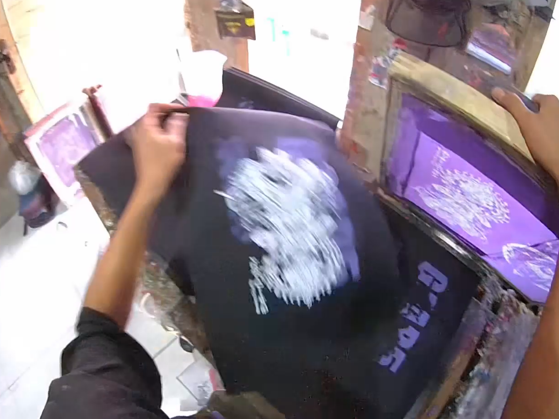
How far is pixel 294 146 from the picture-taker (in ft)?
1.57

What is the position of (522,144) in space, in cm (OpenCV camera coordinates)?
(25.6, -6.8, 20.5)

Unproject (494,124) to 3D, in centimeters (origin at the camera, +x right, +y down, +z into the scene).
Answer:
(22.8, -9.0, 22.1)

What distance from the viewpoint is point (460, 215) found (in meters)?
0.45

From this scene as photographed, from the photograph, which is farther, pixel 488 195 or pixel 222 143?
pixel 222 143

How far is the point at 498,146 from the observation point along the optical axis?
0.23 metres

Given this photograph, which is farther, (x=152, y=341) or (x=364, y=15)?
(x=152, y=341)

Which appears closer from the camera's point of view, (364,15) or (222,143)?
(222,143)

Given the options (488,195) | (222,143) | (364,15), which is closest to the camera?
(488,195)

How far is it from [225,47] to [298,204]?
783 mm

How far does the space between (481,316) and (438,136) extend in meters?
0.49

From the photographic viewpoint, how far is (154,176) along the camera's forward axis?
1.183 ft

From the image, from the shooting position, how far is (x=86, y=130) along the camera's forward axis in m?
1.28

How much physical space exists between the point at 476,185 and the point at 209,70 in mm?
801

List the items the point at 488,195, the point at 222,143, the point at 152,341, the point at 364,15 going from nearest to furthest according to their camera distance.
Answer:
the point at 488,195 → the point at 222,143 → the point at 364,15 → the point at 152,341

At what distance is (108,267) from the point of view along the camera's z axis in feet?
1.10

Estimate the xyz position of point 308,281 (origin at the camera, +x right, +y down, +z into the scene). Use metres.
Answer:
(0.049, 0.117, 0.446)

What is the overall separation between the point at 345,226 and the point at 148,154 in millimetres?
323

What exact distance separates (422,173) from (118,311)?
533 millimetres

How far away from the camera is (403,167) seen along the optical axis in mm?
463

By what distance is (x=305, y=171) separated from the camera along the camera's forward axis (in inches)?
18.12

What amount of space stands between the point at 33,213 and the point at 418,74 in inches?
75.61

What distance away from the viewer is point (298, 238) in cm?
43.8
